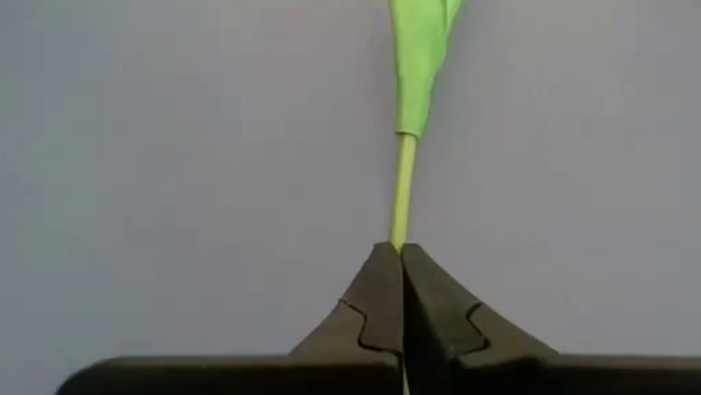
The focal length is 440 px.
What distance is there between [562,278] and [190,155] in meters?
0.138

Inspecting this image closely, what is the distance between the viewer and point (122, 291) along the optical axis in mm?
151

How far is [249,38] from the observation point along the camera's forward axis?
0.193 metres

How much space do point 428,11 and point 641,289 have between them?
10.2 cm

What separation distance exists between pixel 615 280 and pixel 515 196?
3.8 centimetres

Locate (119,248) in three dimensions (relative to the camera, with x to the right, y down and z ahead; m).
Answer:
(-0.082, 0.018, 0.159)

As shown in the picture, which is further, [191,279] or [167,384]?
[191,279]

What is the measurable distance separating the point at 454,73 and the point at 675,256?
0.096m

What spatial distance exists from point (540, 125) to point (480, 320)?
0.362 ft

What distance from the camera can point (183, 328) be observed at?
143mm

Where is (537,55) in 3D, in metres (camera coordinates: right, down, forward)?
(0.073, -0.055, 0.169)

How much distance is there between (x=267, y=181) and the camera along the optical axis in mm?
162

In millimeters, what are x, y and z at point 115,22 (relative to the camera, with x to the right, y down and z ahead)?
(-113, -84, 210)

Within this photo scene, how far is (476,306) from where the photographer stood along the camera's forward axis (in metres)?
0.072

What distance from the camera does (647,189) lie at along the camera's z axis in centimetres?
14.0

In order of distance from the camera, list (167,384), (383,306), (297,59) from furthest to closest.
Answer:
(297,59) > (383,306) > (167,384)

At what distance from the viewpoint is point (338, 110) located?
171 millimetres

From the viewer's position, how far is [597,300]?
0.129 meters

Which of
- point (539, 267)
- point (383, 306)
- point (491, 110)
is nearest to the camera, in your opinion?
point (383, 306)

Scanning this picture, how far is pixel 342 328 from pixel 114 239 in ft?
0.418

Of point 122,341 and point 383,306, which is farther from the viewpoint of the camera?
point 122,341

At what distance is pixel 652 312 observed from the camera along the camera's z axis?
0.411 feet

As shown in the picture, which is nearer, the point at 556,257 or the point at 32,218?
the point at 556,257
